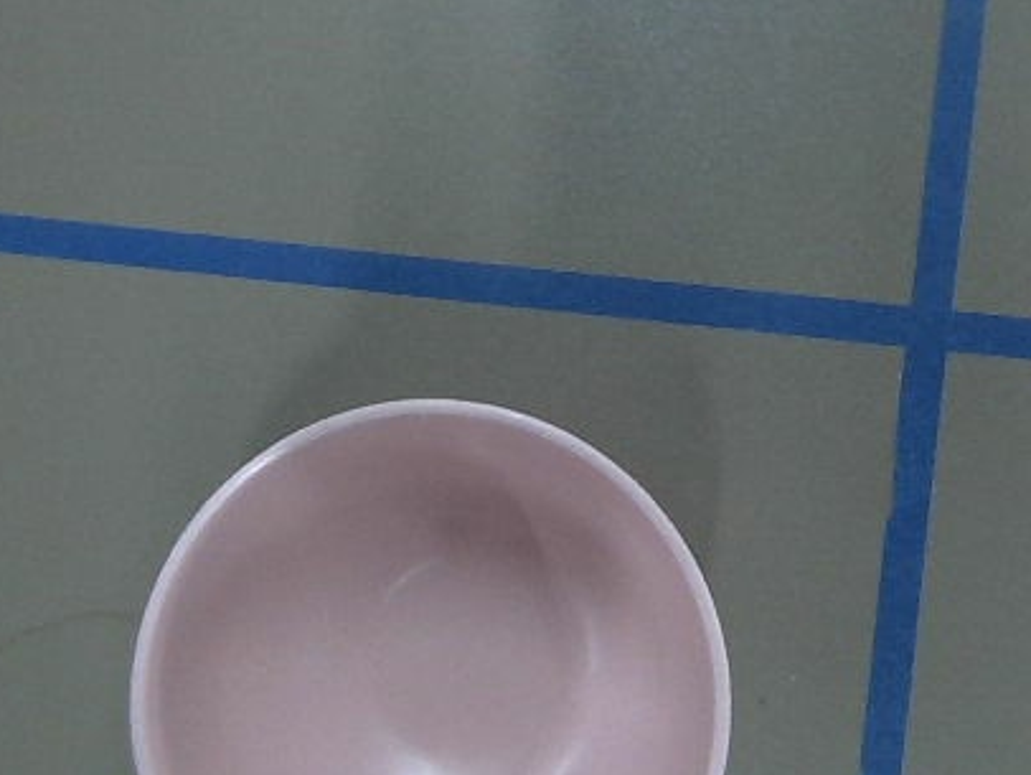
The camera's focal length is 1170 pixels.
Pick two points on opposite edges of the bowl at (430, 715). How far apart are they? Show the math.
True size: about 12.2 cm
Edge pixels: (133, 703), (727, 703)
Size in the image = 727 - 133 = 594 px
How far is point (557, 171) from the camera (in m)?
0.297
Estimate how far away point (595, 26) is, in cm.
29.8
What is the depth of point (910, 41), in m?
0.294
